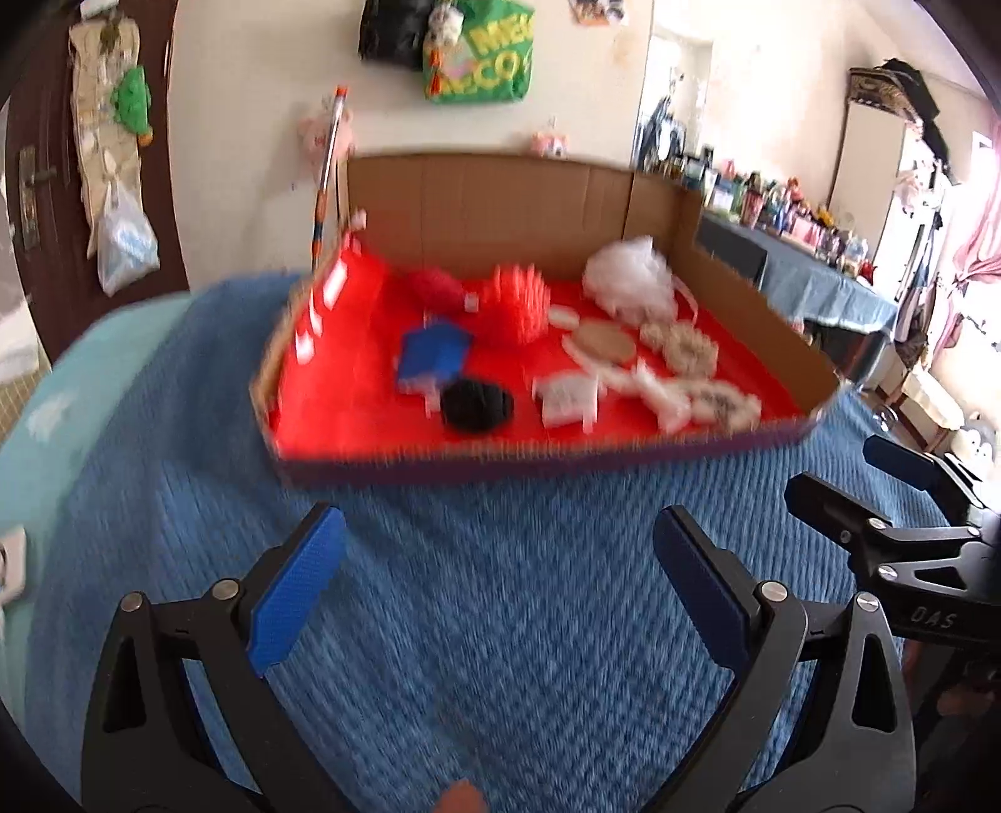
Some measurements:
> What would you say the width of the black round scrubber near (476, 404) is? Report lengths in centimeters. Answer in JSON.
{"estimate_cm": 4.0}
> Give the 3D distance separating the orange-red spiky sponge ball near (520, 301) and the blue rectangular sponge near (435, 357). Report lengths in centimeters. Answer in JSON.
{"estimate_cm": 6.6}
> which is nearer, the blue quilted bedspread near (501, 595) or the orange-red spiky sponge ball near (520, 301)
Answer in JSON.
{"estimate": "blue quilted bedspread"}
